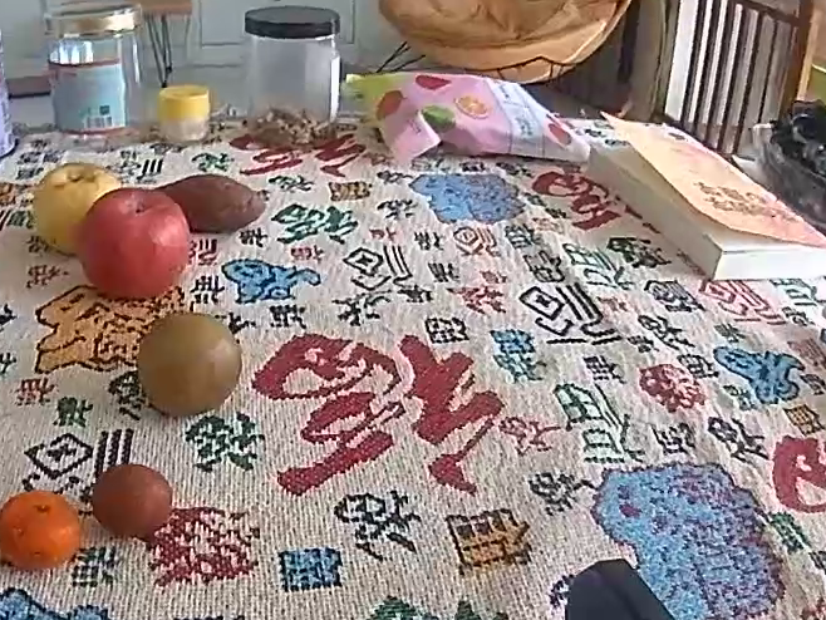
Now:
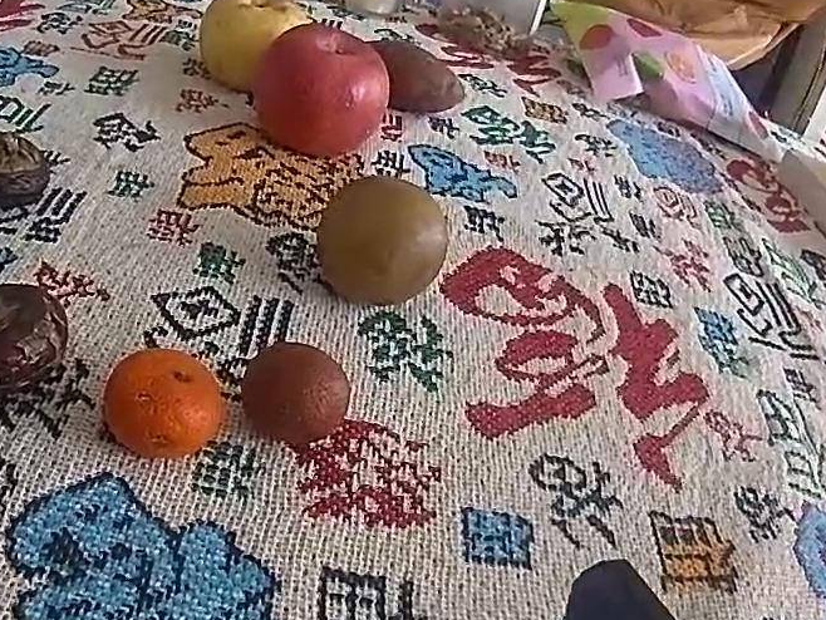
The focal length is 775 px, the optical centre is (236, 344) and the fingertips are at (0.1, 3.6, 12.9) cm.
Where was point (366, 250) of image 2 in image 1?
[170, 378]
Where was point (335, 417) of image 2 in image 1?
[163, 511]
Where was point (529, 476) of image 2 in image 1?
[334, 515]
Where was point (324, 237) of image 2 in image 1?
[143, 373]
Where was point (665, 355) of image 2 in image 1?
[460, 383]
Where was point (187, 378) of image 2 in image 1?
[46, 509]
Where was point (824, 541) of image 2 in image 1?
[626, 497]
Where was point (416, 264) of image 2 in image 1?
[208, 380]
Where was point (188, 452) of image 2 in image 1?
[64, 560]
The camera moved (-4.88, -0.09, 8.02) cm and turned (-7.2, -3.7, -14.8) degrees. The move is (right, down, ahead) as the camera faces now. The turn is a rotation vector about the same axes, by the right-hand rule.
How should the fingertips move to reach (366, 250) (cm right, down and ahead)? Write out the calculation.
Same point in image 1: (170, 378)
Lens distortion: small
With the camera's turn undone = (170, 378) rotated by (7.2, 3.7, 14.8) degrees = (226, 270)
Parallax in x = 226 - 366 = -140 px
Pixels from centre = 226 - 236 = -10 px
Depth = (focal length * move right - pixels from centre * move ahead) / parallax = (775 * (-4.88) - (-10) * 8.02) / (-140) = (-3782 - (-80.2)) / (-140) = -3701.8 / (-140) = 26.4 cm
Right of the camera = (x - centre x) * depth / focal length = (366 - 236) * 26.4 / 775 = 4.4 cm
Down from the camera = (y - centre y) * depth / focal length = (250 - 344) * 26.4 / 775 = -3.2 cm
Offset = (right, down, depth) - fingertips = (4.4, -3.2, 26.4) - (0.1, 3.6, 12.9) = (4.3, -6.8, 13.5) cm
If I closed now, would that point be between the fingertips? no
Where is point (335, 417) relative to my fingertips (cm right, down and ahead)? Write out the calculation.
Same point in image 1: (163, 511)
Lens distortion: small
With the camera's turn undone = (163, 511) rotated by (7.2, 3.7, 14.8) degrees = (187, 395)
Parallax in x = 187 - 335 = -148 px
Pixels from centre = 187 - 236 = -49 px
Depth = (focal length * move right - pixels from centre * move ahead) / parallax = (775 * (-4.88) - (-49) * 8.02) / (-148) = (-3782 - (-392.98)) / (-148) = -3389.02 / (-148) = 22.9 cm
Right of the camera = (x - centre x) * depth / focal length = (335 - 236) * 22.9 / 775 = 2.9 cm
Down from the camera = (y - centre y) * depth / focal length = (417 - 344) * 22.9 / 775 = 2.2 cm
Offset = (right, down, depth) - fingertips = (2.9, 2.2, 22.9) - (0.1, 3.6, 12.9) = (2.8, -1.4, 10.0) cm
If I closed now, would that point be between the fingertips? no
